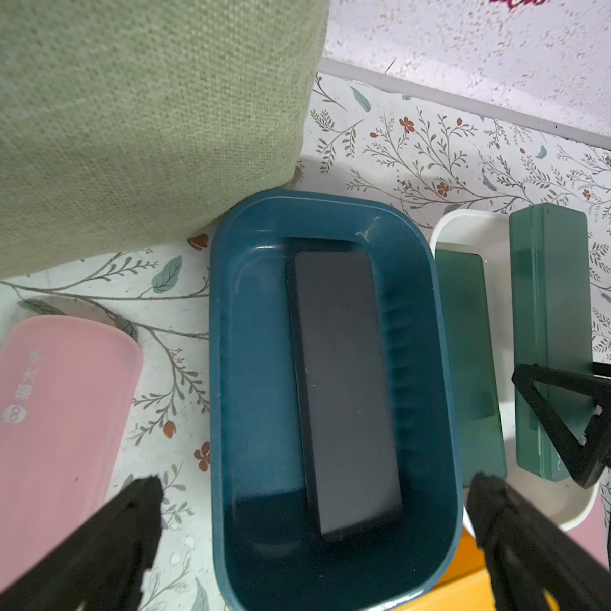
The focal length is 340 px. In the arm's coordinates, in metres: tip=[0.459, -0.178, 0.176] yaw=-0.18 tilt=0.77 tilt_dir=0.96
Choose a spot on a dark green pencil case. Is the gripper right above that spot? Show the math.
Dark green pencil case: pixel (548, 318)
Where the gripper would land: (240, 428)
Gap right in the image ≈ 0.211 m
Gap up in the image ≈ 0.071 m
Image right, in the arm's axes = (cos(yaw), sin(yaw)) = (cos(-0.18), sin(-0.18)) = (0.984, -0.179)
Image up, in the arm's axes = (-sin(yaw), cos(yaw)) = (0.179, 0.984)
Move = gap right × image right + gap up × image up = 0.211 × (0.984, -0.179) + 0.071 × (0.179, 0.984) = (0.220, 0.032) m
New position = tip + move = (0.459, -0.178) + (0.220, 0.032) = (0.679, -0.146) m
Length of the move = √(0.220² + 0.032²) = 0.222 m
Lined up (within 0.02 m)? 0.222 ≥ 0.02, so no
